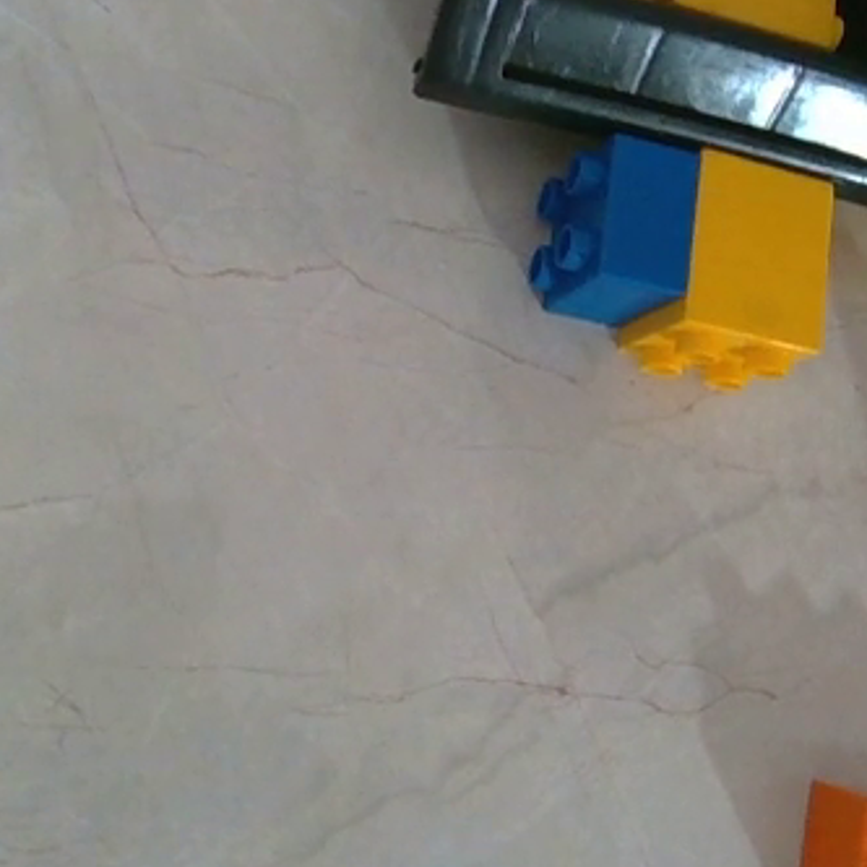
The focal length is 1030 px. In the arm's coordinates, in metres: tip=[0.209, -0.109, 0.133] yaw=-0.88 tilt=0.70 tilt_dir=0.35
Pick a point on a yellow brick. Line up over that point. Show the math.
Yellow brick: at (748, 321)
Where the gripper would land: (241, 671)
Error right in the image ≈ 0.097 m
Error up in the image ≈ 0.068 m
Image right, in the arm's axes = (cos(yaw), sin(yaw)) = (cos(-0.88), sin(-0.88)) = (0.637, -0.771)
Image up, in the arm's axes = (-sin(yaw), cos(yaw)) = (0.771, 0.637)
Move = error right × image right + error up × image up = 0.097 × (0.637, -0.771) + 0.068 × (0.771, 0.637) = (0.114, -0.031) m
Goal = tip + move = (0.209, -0.109) + (0.114, -0.031) = (0.323, -0.140) m
Distance to move = √(0.114² + (-0.031)²) = 0.118 m
Lined up before the move (within 0.02 m)? 0.118 ≥ 0.02, so no
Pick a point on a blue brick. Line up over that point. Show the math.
Blue brick: at (613, 259)
Where the gripper would land: (241, 671)
Error right in the image ≈ 0.068 m
Error up in the image ≈ 0.079 m
Image right, in the arm's axes = (cos(yaw), sin(yaw)) = (cos(-0.88), sin(-0.88)) = (0.637, -0.771)
Image up, in the arm's axes = (-sin(yaw), cos(yaw)) = (0.771, 0.637)
Move = error right × image right + error up × image up = 0.068 × (0.637, -0.771) + 0.079 × (0.771, 0.637) = (0.104, -0.002) m
Goal = tip + move = (0.209, -0.109) + (0.104, -0.002) = (0.313, -0.111) m
Distance to move = √(0.104² + (-0.002)²) = 0.104 m
Lined up before the move (within 0.02 m)? 0.104 ≥ 0.02, so no
